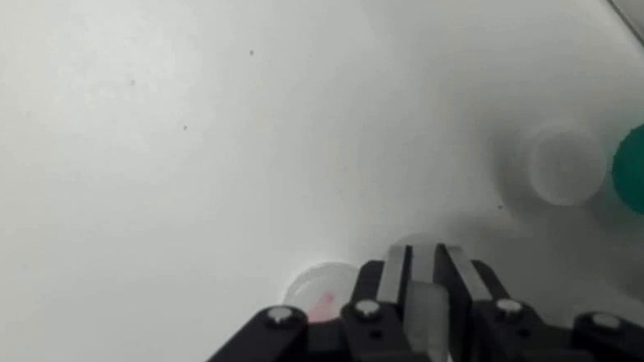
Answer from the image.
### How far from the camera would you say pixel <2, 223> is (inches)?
8.8

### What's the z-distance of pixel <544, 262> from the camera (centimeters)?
22.8

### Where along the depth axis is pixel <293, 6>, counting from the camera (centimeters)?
21.5

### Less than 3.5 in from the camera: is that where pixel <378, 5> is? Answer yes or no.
no

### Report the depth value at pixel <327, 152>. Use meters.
0.221

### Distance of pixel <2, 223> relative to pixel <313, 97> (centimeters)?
13.3

